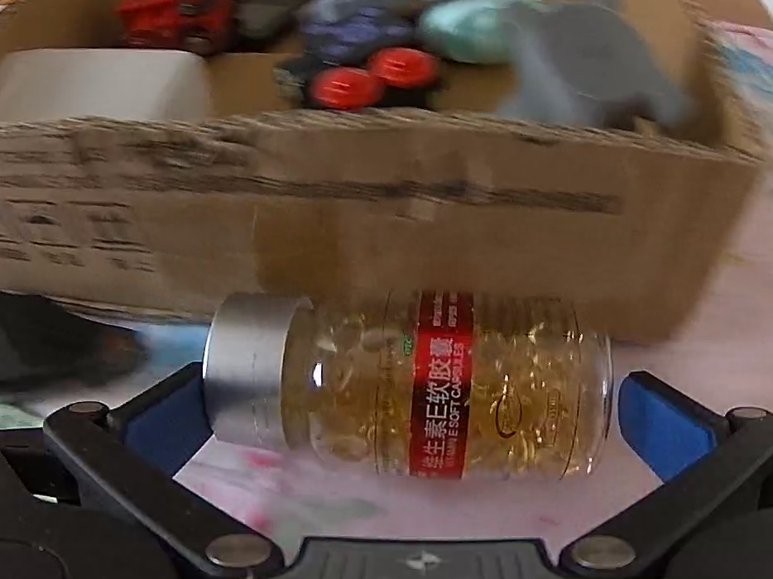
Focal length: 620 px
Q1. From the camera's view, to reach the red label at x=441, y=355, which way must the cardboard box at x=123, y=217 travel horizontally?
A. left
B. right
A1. B.

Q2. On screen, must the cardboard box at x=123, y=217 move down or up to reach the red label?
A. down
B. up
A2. A.

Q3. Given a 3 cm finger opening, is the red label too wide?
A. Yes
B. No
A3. B.

